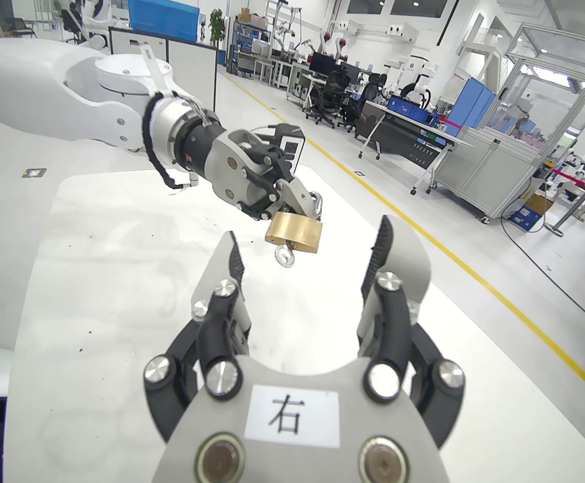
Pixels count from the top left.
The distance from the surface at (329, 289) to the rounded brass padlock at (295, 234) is 0.2 m.
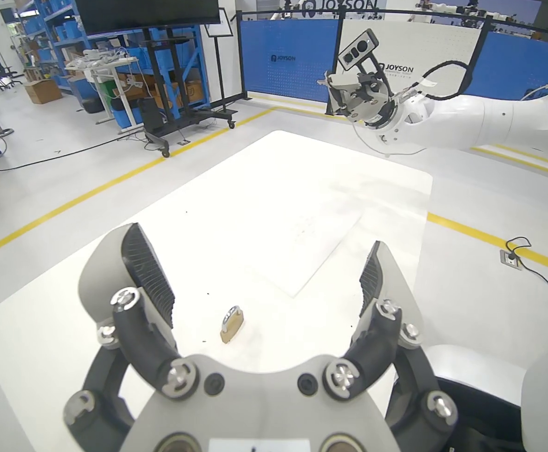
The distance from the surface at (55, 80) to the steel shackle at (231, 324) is 6.6 m.
